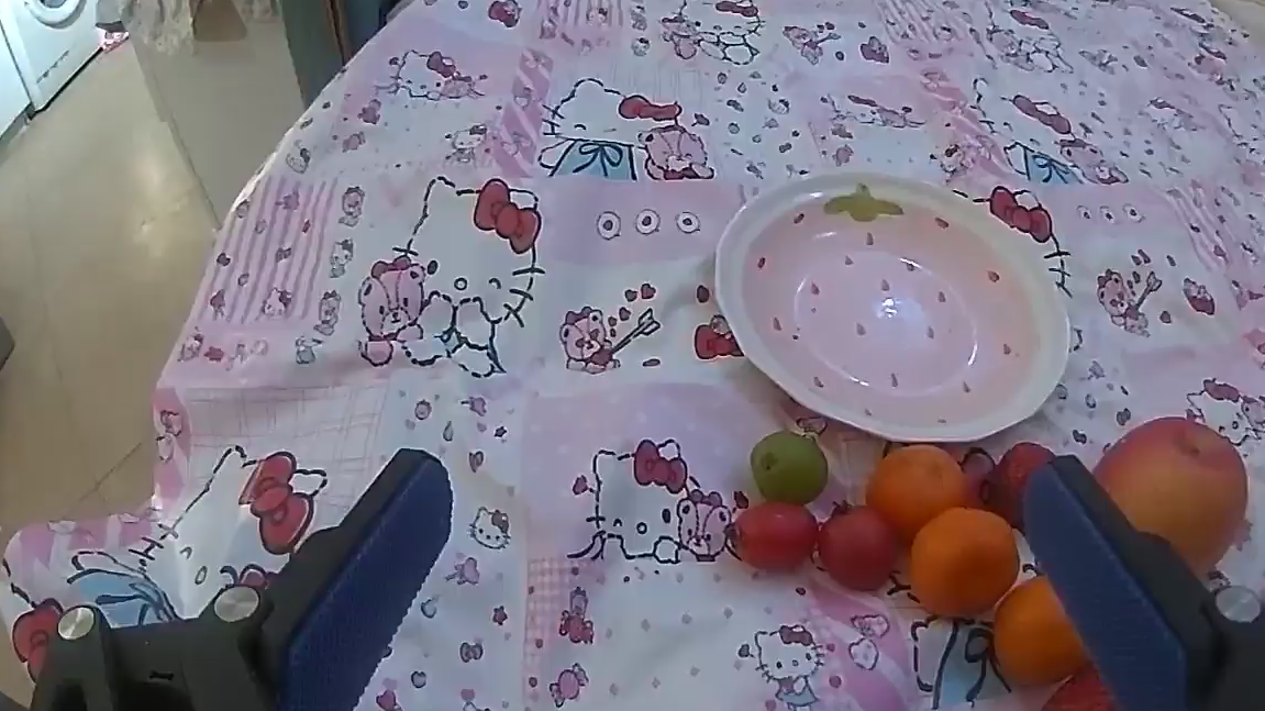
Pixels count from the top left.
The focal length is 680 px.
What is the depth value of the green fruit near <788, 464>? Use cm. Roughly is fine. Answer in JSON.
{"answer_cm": 27}
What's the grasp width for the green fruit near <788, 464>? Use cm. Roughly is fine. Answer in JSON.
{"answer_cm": 3}
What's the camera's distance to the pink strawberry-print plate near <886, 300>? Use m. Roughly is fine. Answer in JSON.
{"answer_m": 0.39}
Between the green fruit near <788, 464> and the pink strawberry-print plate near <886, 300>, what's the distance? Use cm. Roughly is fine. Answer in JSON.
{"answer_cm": 15}
